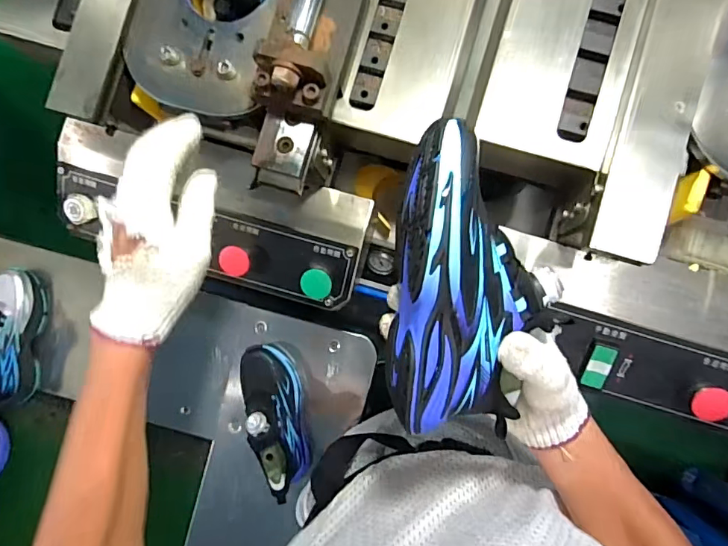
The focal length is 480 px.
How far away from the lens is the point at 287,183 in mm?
507

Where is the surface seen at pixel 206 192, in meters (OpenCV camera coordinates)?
(-0.127, -0.065, 0.393)

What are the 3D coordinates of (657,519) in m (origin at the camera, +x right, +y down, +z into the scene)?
(0.243, 0.204, 0.387)

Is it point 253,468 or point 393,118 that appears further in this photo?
point 253,468

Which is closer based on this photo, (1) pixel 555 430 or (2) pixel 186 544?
(1) pixel 555 430

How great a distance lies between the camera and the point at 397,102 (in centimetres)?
52.4

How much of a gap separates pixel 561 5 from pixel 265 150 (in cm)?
32.3

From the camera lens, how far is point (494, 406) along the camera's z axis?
35.9 cm

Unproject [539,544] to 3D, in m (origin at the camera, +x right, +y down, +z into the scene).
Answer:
(0.115, 0.177, 0.308)

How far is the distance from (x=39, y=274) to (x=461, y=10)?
0.798 metres

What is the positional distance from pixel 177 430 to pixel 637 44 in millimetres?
842

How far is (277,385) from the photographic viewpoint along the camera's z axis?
30.14 inches

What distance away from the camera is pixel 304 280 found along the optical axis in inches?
24.11

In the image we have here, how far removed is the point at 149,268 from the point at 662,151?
43.4 centimetres

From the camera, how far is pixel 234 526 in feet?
2.626

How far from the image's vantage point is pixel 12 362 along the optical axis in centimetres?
80.6

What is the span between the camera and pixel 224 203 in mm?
619

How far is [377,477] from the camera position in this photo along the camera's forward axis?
0.501 meters

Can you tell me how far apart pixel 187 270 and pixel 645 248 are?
0.382 m

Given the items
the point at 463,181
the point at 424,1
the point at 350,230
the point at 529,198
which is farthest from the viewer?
the point at 529,198

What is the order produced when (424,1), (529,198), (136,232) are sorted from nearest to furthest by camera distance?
(136,232)
(424,1)
(529,198)

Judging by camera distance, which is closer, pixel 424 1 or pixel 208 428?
pixel 424 1

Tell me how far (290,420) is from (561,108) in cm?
58.7
